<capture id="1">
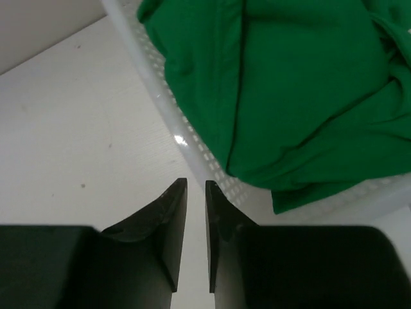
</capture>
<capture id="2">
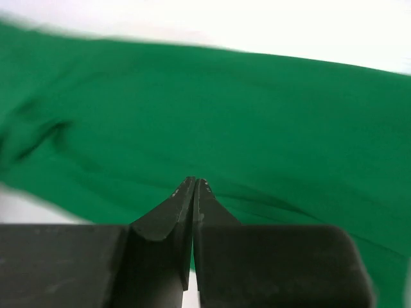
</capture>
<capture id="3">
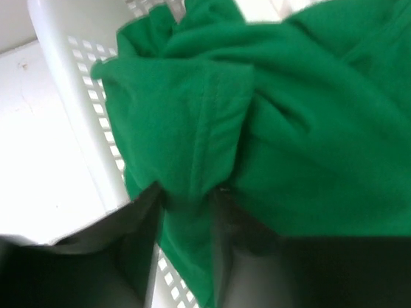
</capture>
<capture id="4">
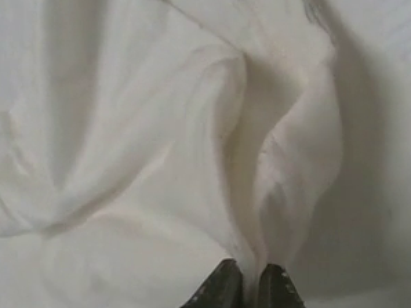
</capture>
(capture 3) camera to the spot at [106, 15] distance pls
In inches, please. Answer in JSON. {"estimate_in": 8.9}
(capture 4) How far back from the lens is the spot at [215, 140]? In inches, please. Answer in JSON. {"estimate_in": 7.7}
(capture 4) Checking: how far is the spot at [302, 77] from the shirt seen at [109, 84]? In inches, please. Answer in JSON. {"estimate_in": 4.5}
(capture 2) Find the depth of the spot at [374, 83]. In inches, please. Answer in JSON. {"estimate_in": 7.2}
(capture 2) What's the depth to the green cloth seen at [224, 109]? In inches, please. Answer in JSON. {"estimate_in": 9.1}
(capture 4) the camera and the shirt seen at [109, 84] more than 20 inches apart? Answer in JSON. {"estimate": false}
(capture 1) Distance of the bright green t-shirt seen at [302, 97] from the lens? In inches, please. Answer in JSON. {"estimate_in": 7.8}
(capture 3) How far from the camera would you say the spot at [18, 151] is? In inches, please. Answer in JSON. {"estimate_in": 12.3}
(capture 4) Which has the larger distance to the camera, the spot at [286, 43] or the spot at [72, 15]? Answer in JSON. {"estimate": "spot at [72, 15]"}
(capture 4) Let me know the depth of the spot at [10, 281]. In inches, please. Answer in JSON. {"estimate_in": 15.2}
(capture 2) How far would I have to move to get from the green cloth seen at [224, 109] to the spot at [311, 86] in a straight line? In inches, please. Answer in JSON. {"estimate_in": 3.0}
